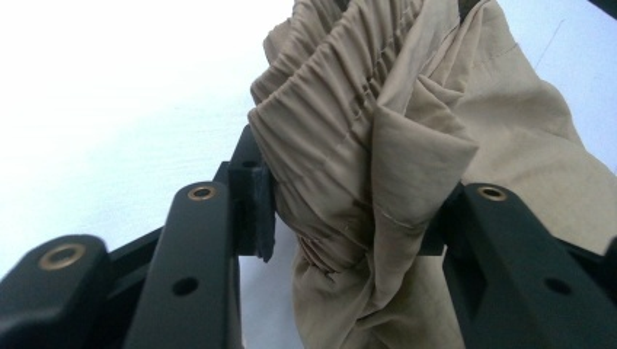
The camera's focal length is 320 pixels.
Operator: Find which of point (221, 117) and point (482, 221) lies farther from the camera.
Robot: point (221, 117)
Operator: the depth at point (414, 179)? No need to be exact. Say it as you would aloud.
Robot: seventy-seven millimetres
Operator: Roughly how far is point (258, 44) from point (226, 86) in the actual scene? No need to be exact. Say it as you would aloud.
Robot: forty-one millimetres
